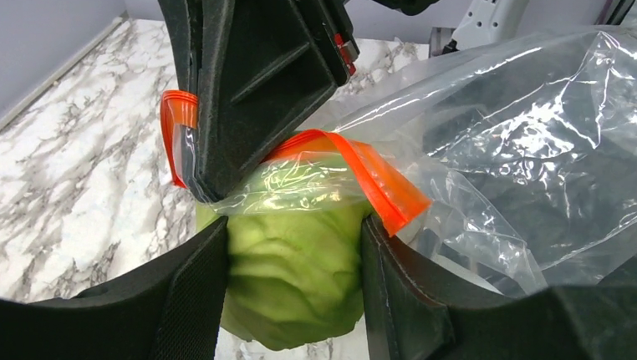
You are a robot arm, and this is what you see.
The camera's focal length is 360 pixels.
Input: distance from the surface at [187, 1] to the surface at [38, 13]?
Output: 76.5 cm
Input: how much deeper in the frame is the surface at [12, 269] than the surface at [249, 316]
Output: 31.2 cm
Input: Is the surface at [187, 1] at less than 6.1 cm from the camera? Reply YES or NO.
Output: NO
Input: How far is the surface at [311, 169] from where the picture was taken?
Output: 13.4 cm
